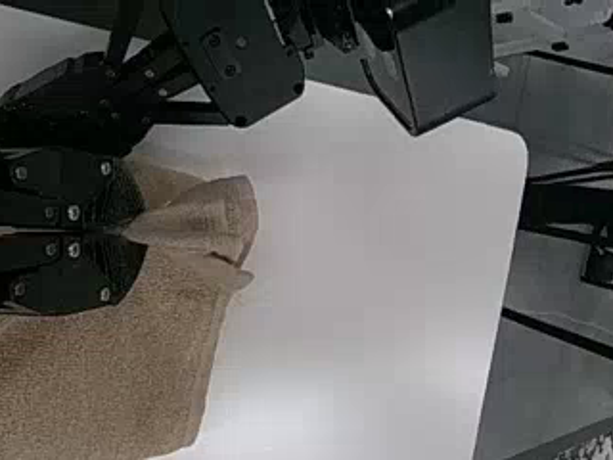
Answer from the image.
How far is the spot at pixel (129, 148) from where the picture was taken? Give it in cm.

22.5 cm

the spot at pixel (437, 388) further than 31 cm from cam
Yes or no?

Yes

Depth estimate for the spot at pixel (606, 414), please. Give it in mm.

3040 mm

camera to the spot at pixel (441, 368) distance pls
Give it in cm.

48.4 cm

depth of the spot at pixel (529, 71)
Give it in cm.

188.6 cm

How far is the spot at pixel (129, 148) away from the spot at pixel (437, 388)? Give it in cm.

42.8 cm

